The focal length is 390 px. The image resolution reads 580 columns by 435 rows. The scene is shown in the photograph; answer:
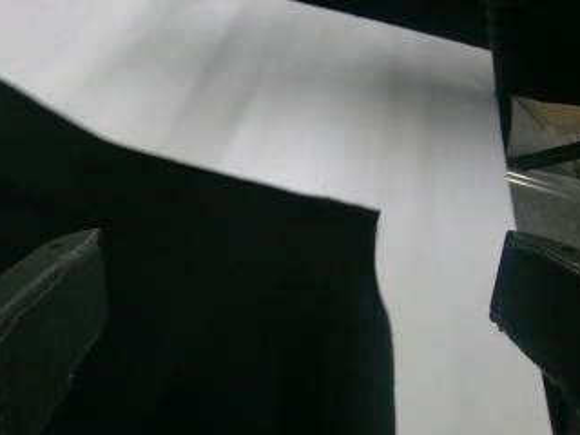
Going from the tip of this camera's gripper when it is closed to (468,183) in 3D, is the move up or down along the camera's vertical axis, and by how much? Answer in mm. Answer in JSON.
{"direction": "up", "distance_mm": 30}

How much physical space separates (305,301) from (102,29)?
25.6 cm

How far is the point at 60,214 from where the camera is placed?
193 millimetres

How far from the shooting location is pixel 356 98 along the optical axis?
11.64 inches

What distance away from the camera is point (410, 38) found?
357mm

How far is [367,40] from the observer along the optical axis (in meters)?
0.343

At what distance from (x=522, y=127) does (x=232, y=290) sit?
1.594 meters

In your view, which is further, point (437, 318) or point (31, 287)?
point (437, 318)

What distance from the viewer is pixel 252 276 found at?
0.194m

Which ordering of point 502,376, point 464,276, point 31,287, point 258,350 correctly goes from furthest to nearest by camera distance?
point 464,276, point 502,376, point 258,350, point 31,287

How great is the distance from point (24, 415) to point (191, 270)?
130 mm

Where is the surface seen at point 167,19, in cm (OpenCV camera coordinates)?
(-9.9, -16.0, 31.0)

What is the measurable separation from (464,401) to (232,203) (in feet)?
0.484

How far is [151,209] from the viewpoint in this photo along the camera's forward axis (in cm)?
20.5

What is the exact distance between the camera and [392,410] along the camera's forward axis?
0.572 ft

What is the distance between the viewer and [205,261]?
0.193 metres

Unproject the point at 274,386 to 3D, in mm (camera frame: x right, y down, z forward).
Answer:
(-7, 73, 168)

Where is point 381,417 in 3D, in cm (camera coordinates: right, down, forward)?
(3.9, 8.7, 17.2)

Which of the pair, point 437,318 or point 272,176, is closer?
point 437,318

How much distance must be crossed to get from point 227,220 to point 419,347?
115 mm

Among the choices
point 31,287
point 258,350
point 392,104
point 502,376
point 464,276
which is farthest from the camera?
point 392,104

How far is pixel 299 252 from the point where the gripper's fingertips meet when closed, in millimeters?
95

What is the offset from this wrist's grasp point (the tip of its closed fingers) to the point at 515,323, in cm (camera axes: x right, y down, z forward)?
(4.6, 1.5, -2.6)

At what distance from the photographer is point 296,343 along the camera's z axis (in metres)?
0.181

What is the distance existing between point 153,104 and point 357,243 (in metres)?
0.159

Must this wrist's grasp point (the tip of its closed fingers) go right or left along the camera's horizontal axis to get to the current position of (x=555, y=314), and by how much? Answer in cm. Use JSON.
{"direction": "right", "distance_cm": 4.9}

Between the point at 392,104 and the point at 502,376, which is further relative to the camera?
the point at 392,104
